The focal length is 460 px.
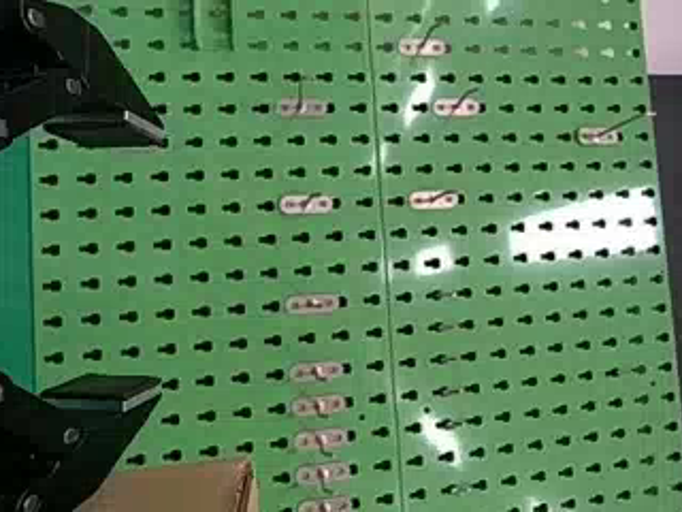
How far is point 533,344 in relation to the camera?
810mm

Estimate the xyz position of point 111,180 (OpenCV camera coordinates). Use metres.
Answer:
(-0.366, -0.121, 0.752)

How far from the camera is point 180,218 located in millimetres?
759

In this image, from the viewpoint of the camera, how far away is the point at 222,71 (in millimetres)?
782

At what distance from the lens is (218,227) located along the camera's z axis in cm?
76.4

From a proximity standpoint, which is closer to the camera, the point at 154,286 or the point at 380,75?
the point at 154,286

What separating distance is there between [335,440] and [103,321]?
419 mm

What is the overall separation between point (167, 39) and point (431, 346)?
2.239 feet

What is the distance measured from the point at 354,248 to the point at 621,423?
590 mm

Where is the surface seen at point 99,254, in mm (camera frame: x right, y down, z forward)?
(-382, -2, 742)

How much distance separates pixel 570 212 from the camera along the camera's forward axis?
0.835 metres

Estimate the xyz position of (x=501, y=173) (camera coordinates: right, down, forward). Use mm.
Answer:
(294, -149, 825)

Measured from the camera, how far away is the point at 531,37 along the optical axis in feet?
2.791

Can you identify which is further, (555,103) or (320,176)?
(555,103)

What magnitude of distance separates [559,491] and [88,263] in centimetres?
89.1

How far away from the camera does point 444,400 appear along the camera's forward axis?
2.581ft

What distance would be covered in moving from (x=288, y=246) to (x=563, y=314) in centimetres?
51.1

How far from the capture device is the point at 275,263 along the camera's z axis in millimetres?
770

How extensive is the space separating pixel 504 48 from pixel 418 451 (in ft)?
2.444

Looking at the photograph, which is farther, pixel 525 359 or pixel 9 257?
pixel 525 359

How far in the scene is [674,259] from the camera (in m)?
0.920
